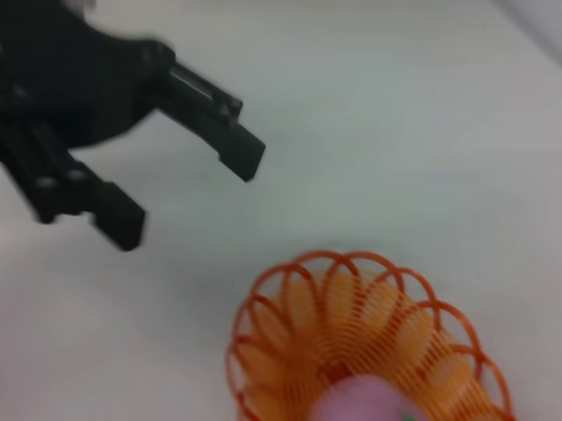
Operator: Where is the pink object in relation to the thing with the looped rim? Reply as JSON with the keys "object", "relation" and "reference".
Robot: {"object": "pink object", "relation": "in", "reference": "thing with the looped rim"}
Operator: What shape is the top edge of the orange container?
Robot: It is rounded, with a scalloped edge made of loops.
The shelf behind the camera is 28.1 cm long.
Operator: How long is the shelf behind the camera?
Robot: 28.1 cm
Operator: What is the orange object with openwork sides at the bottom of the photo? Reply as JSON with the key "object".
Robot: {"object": "basket"}
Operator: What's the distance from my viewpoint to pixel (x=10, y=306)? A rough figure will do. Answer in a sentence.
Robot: The image puts pixel (x=10, y=306) at a depth of 0.34 metres.
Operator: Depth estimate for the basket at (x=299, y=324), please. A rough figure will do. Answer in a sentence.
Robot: The distance from the camera to the basket at (x=299, y=324) comes out to 0.31 metres.
